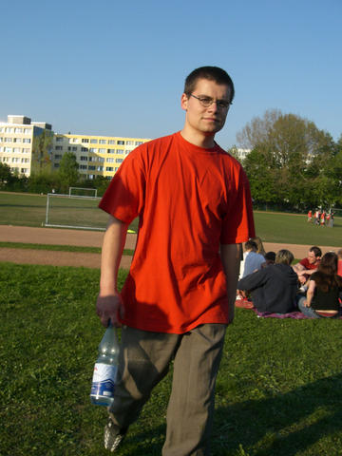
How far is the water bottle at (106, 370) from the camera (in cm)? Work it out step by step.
Endpoints: (112, 325), (99, 405)
True size ≈ 28.7 cm
Size in the image = √((112 - 99)² + (405 - 325)²) = 81 px
Focal length ≈ 500 px
Distance from the camera = focal length · true size / size in the image = 500 · 28.7 / 81 = 177.2 cm
